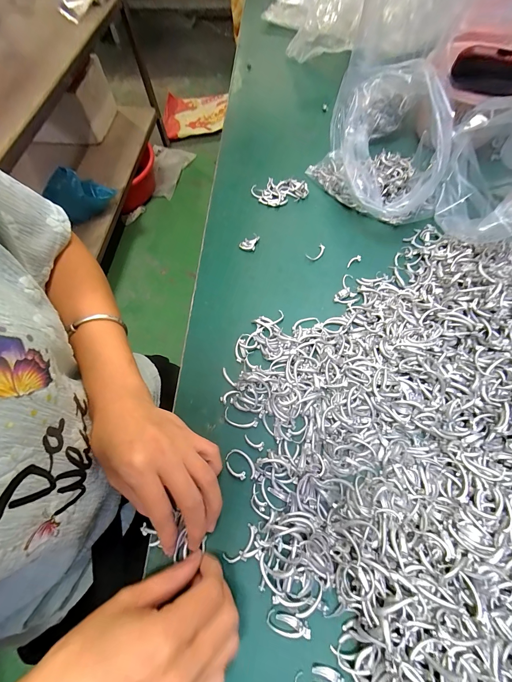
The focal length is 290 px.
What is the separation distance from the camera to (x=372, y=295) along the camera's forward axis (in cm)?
32.3

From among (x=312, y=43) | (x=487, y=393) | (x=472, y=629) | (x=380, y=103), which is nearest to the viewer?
(x=472, y=629)

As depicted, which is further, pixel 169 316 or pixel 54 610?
pixel 169 316

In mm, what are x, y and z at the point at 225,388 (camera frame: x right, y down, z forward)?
(-30, 47, 286)

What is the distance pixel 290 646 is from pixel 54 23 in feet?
5.646

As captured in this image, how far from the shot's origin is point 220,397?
0.924ft

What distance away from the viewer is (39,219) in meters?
0.276

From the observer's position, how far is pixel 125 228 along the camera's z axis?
135.9 centimetres

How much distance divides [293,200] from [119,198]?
3.258ft

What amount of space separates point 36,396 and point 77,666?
14.8cm

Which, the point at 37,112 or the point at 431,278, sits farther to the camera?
the point at 37,112

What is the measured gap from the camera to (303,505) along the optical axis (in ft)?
0.789

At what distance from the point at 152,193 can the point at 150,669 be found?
1.573 m

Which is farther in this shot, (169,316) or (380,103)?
(169,316)

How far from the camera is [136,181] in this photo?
4.389 feet

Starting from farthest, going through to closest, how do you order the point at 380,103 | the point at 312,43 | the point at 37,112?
the point at 37,112, the point at 312,43, the point at 380,103

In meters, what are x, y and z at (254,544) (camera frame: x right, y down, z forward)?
(-0.001, 0.161, 0.229)

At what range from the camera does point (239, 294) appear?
0.334 metres

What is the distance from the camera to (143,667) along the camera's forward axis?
0.495 feet

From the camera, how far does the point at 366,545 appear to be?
21.4 centimetres

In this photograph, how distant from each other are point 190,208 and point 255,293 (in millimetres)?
1171

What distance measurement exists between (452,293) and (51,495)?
1.262 ft

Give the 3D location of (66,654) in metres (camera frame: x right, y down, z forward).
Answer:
(-0.104, 0.172, 0.159)
